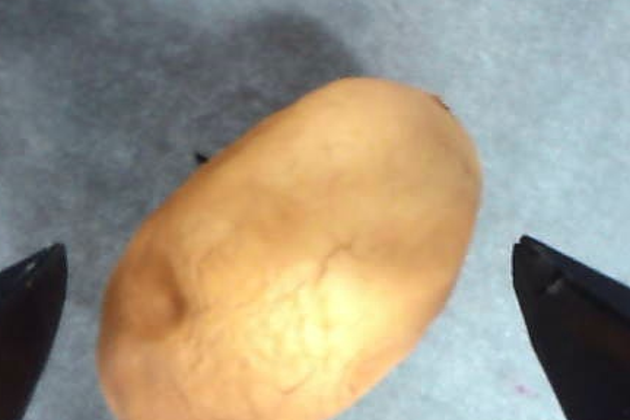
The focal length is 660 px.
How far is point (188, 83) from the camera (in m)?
0.168
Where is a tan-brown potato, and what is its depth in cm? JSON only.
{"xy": [296, 273], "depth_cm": 11.8}
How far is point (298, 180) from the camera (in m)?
0.119
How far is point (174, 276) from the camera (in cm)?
12.2
